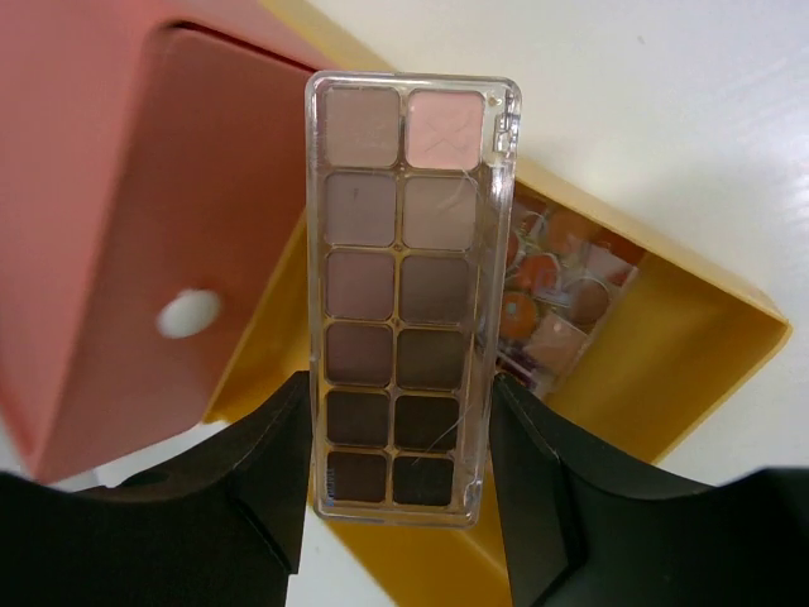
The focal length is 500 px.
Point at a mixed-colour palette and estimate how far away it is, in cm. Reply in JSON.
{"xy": [556, 285], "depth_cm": 20.5}
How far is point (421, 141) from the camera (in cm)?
11.2
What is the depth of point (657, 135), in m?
0.19
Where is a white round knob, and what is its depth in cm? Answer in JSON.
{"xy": [187, 312], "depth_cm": 17.7}
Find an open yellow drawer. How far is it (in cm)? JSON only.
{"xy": [708, 367], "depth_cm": 15.9}
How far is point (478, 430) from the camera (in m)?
0.13
